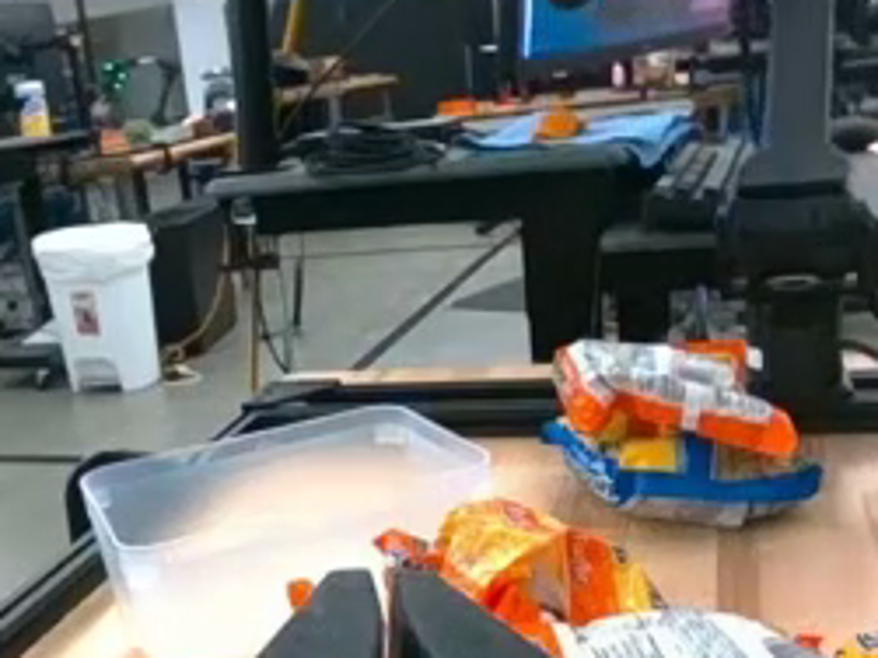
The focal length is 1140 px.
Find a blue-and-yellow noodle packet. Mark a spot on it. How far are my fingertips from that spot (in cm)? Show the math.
Where the fingertips would meet: at (384, 619), depth ≈ 11.0 cm
Blue-and-yellow noodle packet: at (676, 477), depth ≈ 57.2 cm
Forward = object depth - fingertip depth = 57.2 - 11.0 = 46.2 cm
Right of the fingertips ≈ 19.1 cm
Down from the fingertips ≈ 1.0 cm
Total distance = sqrt(forward^2 + right^2 + down^2) = sqrt(46.2^2 + 19.1^2 + 1.0^2) = 50.0 cm
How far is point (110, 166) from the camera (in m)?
4.910
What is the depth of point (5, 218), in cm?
542.9
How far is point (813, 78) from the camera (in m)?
0.683
